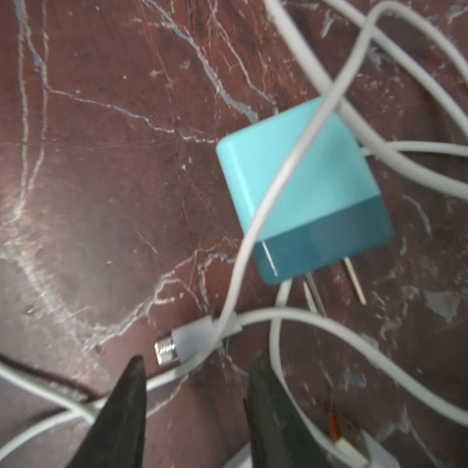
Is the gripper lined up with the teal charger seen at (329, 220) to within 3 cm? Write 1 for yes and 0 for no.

0

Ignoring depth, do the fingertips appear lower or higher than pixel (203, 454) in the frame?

higher

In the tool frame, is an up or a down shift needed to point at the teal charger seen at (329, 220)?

up

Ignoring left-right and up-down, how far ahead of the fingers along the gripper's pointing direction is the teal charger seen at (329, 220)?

0.018 m

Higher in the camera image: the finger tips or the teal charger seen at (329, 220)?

the teal charger seen at (329, 220)

